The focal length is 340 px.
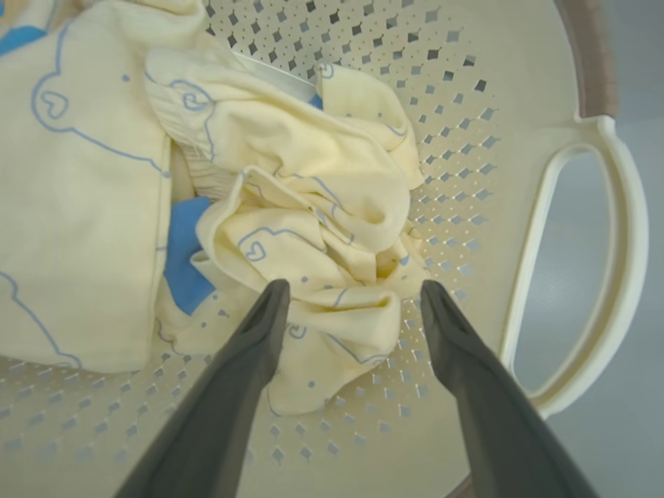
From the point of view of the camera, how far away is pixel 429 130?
0.622 ft

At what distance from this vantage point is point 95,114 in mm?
136

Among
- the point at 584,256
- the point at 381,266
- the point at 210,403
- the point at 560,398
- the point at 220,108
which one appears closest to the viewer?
the point at 210,403

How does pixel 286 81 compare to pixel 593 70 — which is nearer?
pixel 593 70

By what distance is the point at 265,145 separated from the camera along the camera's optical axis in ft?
0.49

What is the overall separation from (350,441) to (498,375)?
0.367 ft

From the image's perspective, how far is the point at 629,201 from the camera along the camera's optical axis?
0.10 meters

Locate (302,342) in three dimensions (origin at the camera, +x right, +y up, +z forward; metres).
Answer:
(-0.015, -0.048, 0.176)

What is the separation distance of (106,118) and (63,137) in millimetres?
17

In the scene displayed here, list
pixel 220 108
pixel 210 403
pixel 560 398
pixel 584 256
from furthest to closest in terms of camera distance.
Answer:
1. pixel 584 256
2. pixel 220 108
3. pixel 560 398
4. pixel 210 403

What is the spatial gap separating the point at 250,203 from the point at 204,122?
0.04 meters

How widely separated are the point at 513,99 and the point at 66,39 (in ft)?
0.58

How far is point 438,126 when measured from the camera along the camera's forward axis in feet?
0.60

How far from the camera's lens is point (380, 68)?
0.595ft

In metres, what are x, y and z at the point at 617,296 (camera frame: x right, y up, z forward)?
(0.093, -0.016, 0.103)

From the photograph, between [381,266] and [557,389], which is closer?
[557,389]

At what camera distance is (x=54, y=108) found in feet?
0.42

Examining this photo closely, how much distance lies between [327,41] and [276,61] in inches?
1.40

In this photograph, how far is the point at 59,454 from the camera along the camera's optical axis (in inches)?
5.13

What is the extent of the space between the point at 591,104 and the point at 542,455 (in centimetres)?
12.6

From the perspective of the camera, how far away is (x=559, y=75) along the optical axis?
0.401 feet

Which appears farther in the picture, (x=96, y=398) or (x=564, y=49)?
(x=96, y=398)

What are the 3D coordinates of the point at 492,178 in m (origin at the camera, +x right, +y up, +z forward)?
(0.076, 0.033, 0.156)
